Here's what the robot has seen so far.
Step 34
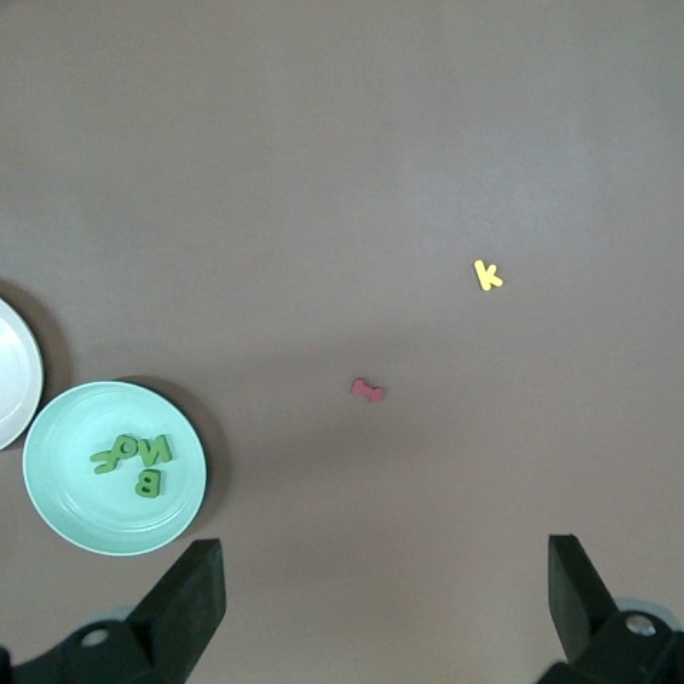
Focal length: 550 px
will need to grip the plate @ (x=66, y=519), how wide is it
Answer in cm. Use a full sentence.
The width of the plate @ (x=66, y=519) is 19.7 centimetres.

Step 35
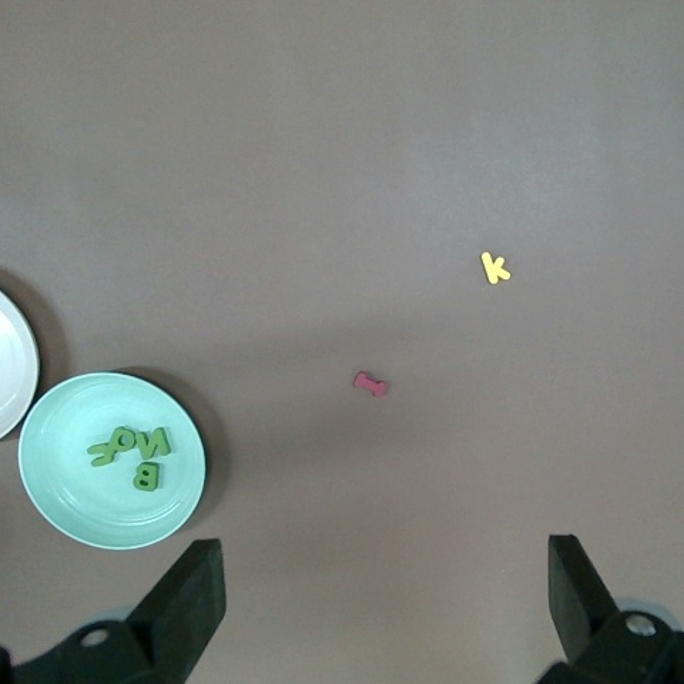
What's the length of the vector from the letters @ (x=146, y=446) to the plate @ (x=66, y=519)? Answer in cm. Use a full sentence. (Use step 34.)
The distance separating the letters @ (x=146, y=446) and the plate @ (x=66, y=519) is roughly 12.3 centimetres.

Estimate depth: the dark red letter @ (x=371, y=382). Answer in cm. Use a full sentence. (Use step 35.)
As far as I can tell, the dark red letter @ (x=371, y=382) is 59.3 centimetres from the camera.

